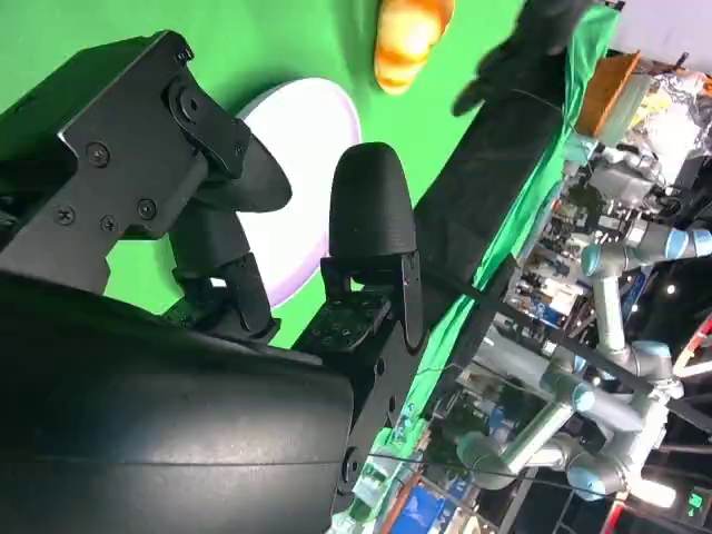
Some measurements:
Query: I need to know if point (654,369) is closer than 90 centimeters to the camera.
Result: Nope
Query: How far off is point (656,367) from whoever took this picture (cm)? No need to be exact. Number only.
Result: 120
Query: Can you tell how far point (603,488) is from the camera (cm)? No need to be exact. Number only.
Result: 115
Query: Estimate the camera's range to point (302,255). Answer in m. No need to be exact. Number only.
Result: 0.37
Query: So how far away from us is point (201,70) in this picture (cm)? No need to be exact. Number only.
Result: 22
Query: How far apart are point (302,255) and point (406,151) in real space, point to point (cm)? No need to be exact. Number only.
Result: 19
